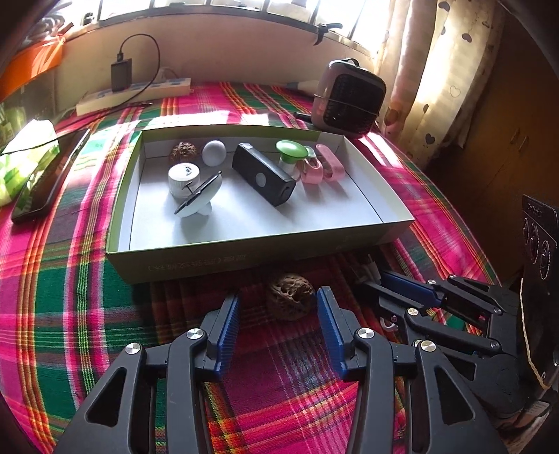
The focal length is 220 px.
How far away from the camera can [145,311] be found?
10.9 cm

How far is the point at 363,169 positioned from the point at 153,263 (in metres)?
0.231

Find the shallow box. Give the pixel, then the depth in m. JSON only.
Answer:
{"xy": [245, 258], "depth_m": 0.130}

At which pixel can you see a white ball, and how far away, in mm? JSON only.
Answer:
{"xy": [214, 153], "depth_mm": 187}

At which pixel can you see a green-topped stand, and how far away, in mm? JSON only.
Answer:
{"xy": [292, 150], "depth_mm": 198}

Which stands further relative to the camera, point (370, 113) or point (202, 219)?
point (370, 113)

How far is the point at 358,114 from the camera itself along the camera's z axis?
0.992 ft

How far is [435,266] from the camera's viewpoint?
20.3 cm

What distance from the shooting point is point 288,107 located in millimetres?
387

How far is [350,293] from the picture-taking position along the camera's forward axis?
0.509 ft

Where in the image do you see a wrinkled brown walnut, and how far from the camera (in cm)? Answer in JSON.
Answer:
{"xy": [289, 295], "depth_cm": 11.6}

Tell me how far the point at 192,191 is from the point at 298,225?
0.304 feet

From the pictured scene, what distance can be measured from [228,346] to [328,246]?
3.97 inches

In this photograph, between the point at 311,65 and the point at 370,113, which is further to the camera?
the point at 311,65

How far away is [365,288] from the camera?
0.473 ft

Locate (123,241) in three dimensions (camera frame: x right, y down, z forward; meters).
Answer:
(-0.100, 0.003, 0.113)

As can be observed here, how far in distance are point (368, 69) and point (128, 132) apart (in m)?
0.703

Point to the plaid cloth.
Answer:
(87, 279)

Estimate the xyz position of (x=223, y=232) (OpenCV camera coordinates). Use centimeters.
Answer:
(-4.2, -0.4, 15.8)

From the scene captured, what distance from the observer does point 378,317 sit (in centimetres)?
14.7

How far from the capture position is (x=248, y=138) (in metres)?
0.214

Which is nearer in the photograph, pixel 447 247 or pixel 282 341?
pixel 282 341
